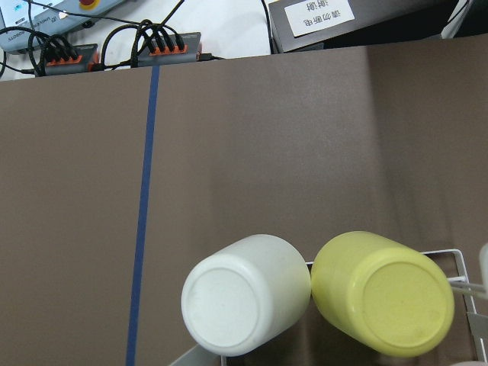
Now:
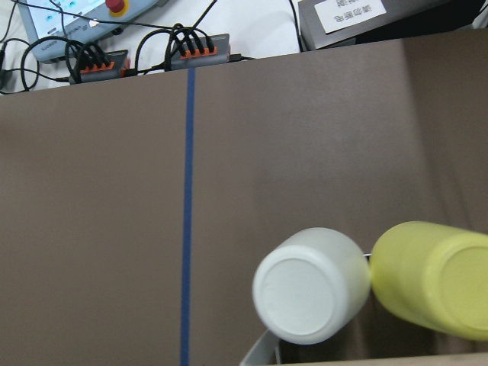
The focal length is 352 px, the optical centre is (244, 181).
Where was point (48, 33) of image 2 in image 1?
[16, 23]
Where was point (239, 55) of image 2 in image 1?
[210, 54]
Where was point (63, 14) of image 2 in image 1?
[32, 4]
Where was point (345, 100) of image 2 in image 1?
[307, 105]
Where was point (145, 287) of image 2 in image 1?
[96, 288]
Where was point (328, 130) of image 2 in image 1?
[288, 134]
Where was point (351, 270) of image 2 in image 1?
[282, 280]
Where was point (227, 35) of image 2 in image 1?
[198, 34]
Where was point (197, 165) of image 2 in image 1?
[156, 165]
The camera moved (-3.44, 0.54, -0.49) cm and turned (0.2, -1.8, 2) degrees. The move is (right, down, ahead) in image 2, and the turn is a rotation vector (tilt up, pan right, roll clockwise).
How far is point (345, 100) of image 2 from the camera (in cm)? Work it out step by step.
Match in image 1: (307, 105)
Lens distortion: small
With the camera's turn undone = (307, 105) rotated by (-0.2, 1.8, -2) degrees = (316, 103)
Parallax in x = 316 - 345 = -29 px
Pixels from centre = 316 - 244 = 72 px
Depth = (focal length * move right - pixels from centre * move ahead) / parallax = (352 * (-3.44) - 72 * (-0.49)) / (-29) = (-1210.88 - (-35.28)) / (-29) = -1175.6 / (-29) = 40.5 cm
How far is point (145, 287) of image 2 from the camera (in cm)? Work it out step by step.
Match in image 1: (96, 288)
Lens distortion: small
With the camera's turn undone = (96, 288) rotated by (-0.2, 1.8, -2) degrees = (112, 293)
Parallax in x = 112 - 145 = -33 px
Pixels from centre = 112 - 244 = -132 px
Depth = (focal length * move right - pixels from centre * move ahead) / parallax = (352 * (-3.44) - (-132) * (-0.49)) / (-33) = (-1210.88 - 64.68) / (-33) = -1275.56 / (-33) = 38.7 cm
